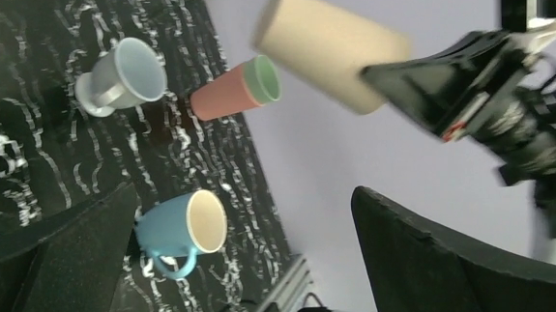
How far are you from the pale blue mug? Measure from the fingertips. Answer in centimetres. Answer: 33.0
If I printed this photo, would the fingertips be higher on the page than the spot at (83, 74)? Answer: no
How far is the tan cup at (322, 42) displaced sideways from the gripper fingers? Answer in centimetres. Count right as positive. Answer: 6.4
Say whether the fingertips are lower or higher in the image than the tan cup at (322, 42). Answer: lower
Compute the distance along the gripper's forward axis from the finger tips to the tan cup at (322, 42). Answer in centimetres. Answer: 19.1
